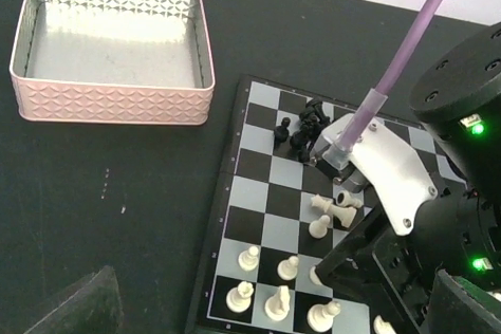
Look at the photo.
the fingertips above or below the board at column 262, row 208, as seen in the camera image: Below.
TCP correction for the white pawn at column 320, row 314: 1.3in right, 6.7in down.
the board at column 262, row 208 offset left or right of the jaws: 0.6in left.
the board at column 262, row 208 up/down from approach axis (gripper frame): 5.0in down.
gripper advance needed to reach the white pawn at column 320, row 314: 6.1in.
